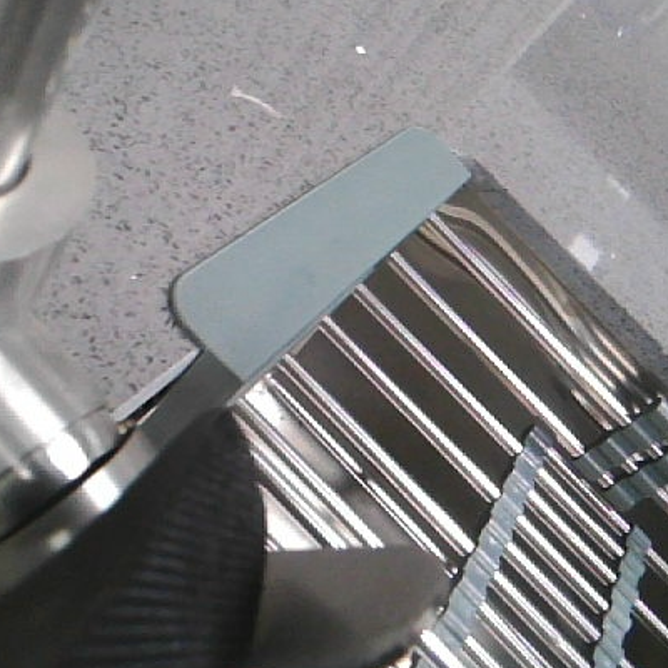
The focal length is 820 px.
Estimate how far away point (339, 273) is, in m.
0.27
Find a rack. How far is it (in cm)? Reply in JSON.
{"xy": [570, 438], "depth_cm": 38.4}
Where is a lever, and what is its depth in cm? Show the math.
Pixel: (361, 607)
Opposite edges: (257, 619), (439, 611)
Size in pixels = sqrt((439 - 257)**2 + (619 - 611)**2) = 182 px
True size ~ 2.4 cm
Distance from the camera = focal length * true size / size in pixels = 820 * 2.4 / 182 = 10.8 cm
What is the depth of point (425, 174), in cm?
35.1
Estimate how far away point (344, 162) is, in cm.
31.9
